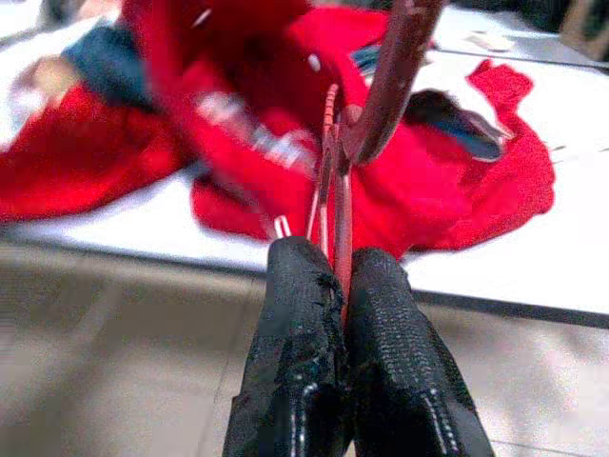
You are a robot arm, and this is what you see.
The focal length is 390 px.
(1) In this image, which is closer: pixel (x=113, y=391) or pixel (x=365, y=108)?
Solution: pixel (x=365, y=108)
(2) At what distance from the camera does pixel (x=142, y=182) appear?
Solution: 33.5 cm
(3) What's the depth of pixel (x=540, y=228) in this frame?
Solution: 33.0 cm
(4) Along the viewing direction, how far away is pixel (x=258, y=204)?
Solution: 28.2 cm
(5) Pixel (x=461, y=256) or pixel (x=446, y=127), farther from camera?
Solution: pixel (x=446, y=127)
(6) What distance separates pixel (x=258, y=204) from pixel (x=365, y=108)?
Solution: 22.3 cm
